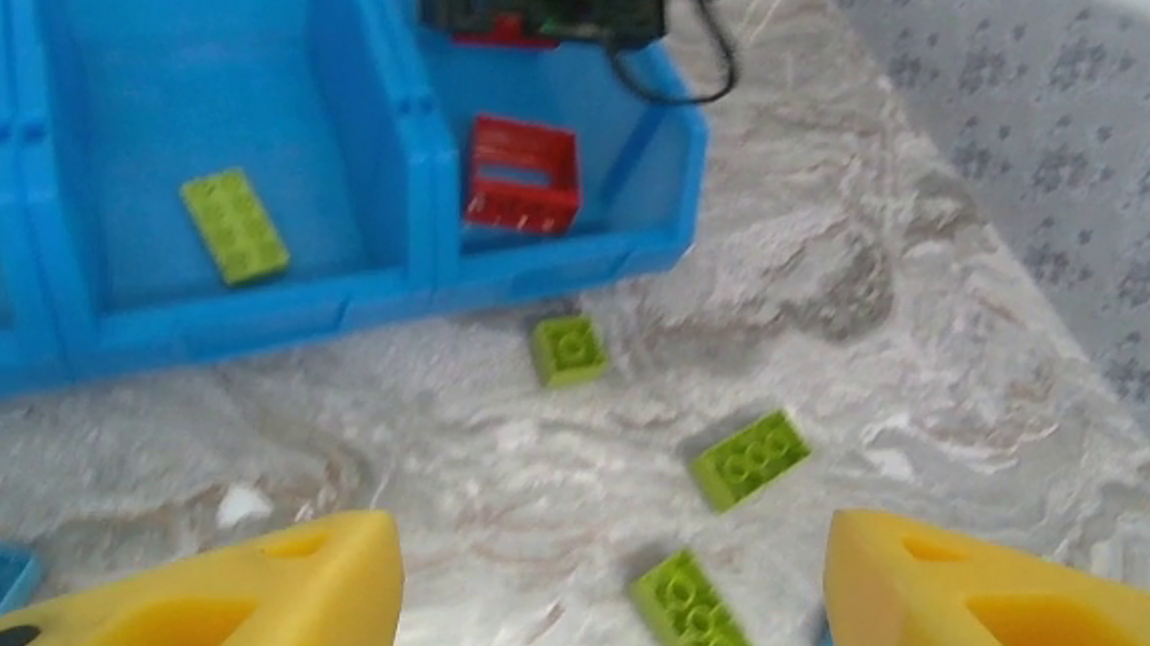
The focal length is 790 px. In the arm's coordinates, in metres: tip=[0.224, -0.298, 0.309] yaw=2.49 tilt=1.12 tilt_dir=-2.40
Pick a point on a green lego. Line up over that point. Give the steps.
Green lego: pixel (691, 626)
Where the gripper would land: below the image
Offset right in the image ≈ 0.142 m
Offset up in the image ≈ 0.056 m
Image right, in the arm's axes = (cos(yaw), sin(yaw)) = (cos(2.49), sin(2.49)) = (-0.795, 0.606)
Image up, in the arm's axes = (-sin(yaw), cos(yaw)) = (-0.606, -0.795)
Move = offset right × image right + offset up × image up = 0.142 × (-0.795, 0.606) + 0.056 × (-0.606, -0.795) = (-0.147, 0.042) m
Target = tip + move = (0.224, -0.298) + (-0.147, 0.042) = (0.077, -0.256) m
Length of the move = √((-0.147)² + 0.042²) = 0.153 m
Lined up before the move (within 0.02 m)? 0.153 ≥ 0.02, so no
